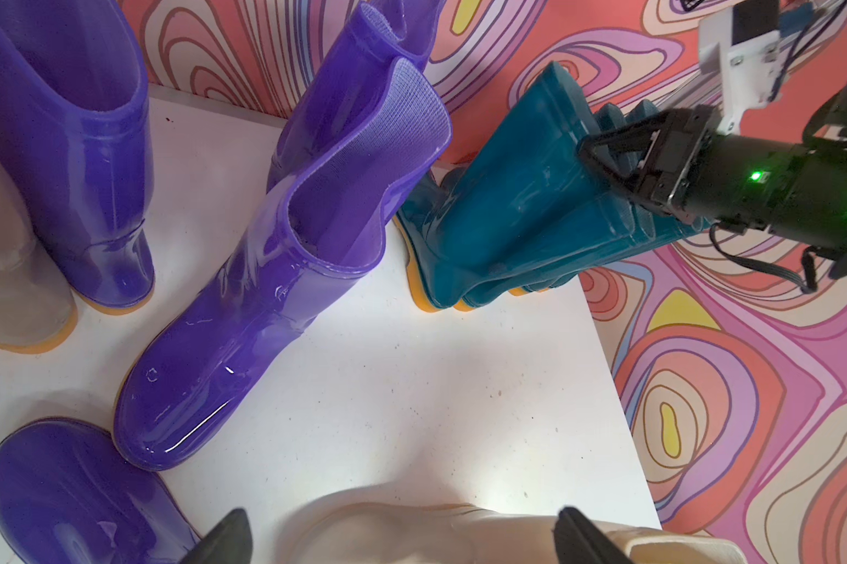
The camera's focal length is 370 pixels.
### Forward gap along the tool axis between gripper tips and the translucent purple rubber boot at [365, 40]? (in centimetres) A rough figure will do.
22

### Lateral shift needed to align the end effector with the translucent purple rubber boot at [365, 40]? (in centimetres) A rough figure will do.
left 2

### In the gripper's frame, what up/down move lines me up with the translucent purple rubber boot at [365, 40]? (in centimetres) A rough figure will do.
up 13

